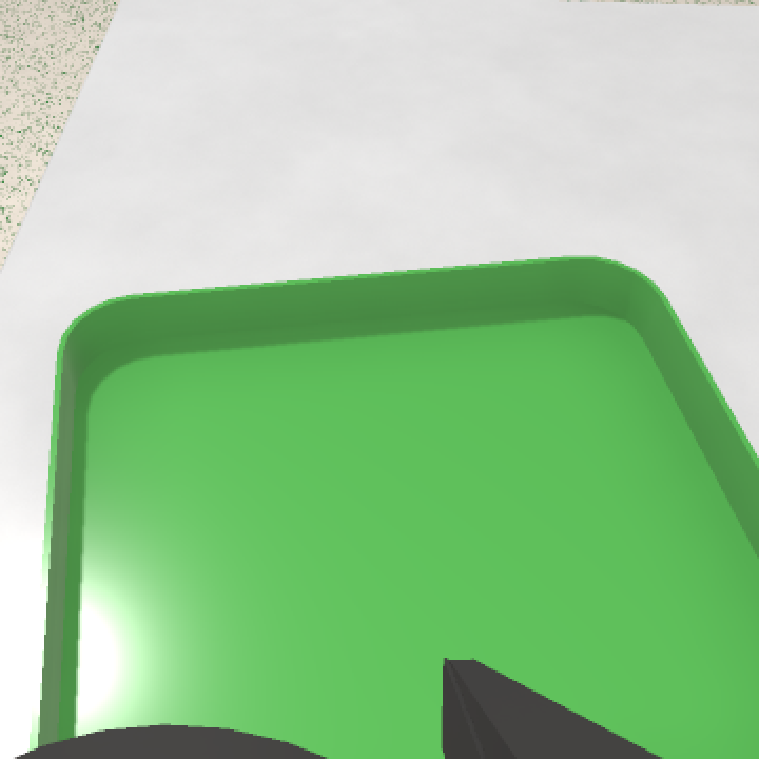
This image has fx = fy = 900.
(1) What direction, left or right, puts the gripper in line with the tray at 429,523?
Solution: Right.
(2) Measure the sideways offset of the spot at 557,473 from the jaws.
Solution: Something like 113 millimeters right.
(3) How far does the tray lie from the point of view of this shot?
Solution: It's roughly 317 millimeters from the lens.
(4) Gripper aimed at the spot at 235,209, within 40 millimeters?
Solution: no
